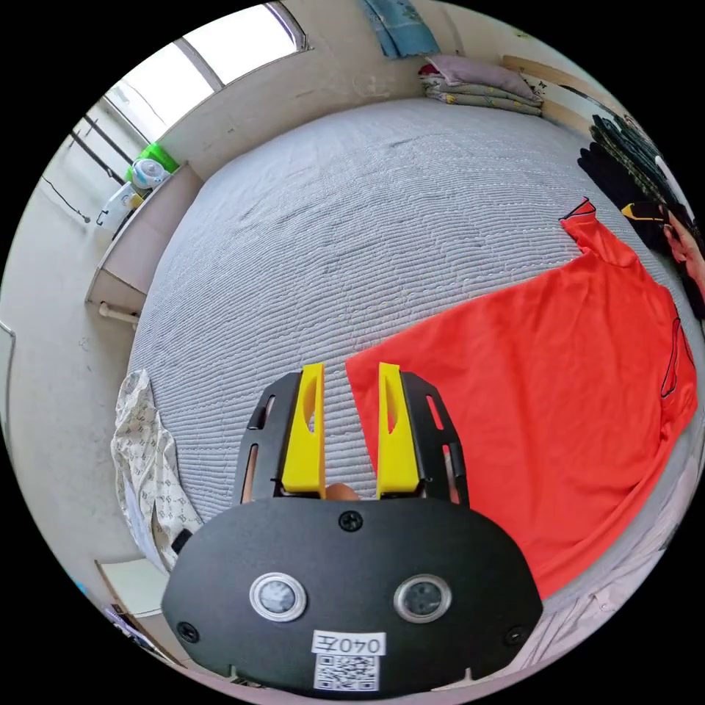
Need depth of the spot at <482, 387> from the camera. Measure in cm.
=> 17.2 cm
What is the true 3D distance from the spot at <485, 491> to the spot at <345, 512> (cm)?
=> 17.5 cm
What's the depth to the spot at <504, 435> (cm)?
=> 15.4 cm
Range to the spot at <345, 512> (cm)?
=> 4.7 cm
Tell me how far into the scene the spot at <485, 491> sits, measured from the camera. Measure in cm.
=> 14.4 cm
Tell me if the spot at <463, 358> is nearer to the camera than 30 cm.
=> yes
